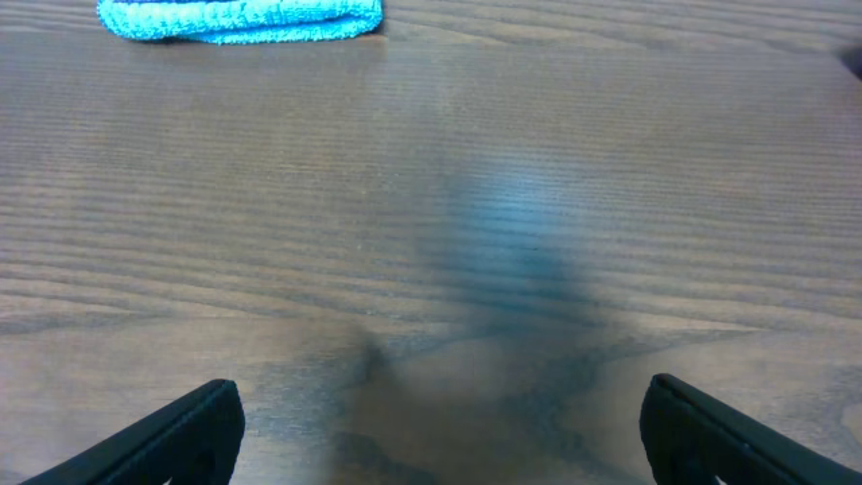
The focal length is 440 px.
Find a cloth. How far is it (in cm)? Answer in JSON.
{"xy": [217, 20], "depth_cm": 25.1}
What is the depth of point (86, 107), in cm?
24.2
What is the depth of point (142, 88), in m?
0.249
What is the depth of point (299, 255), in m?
0.199
